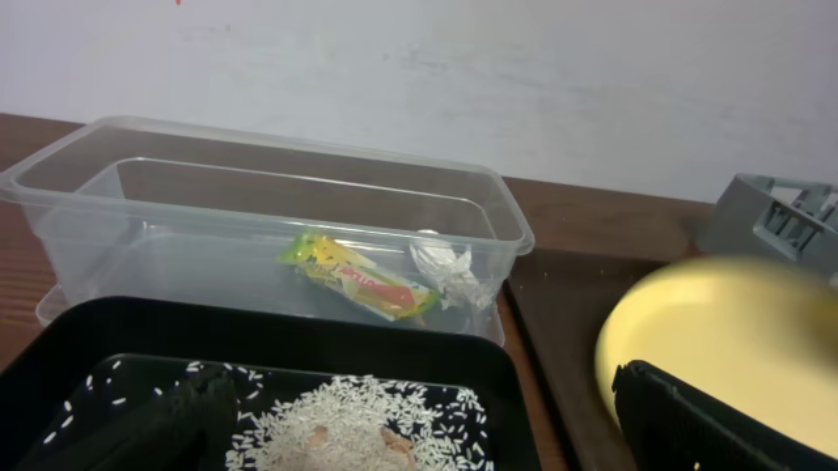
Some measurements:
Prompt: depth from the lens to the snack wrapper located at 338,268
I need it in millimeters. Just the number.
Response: 270

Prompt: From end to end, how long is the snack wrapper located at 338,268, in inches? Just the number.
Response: 4.0

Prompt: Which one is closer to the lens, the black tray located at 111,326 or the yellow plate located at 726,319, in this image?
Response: black tray

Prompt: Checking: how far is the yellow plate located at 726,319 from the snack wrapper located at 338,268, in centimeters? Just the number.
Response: 31.1

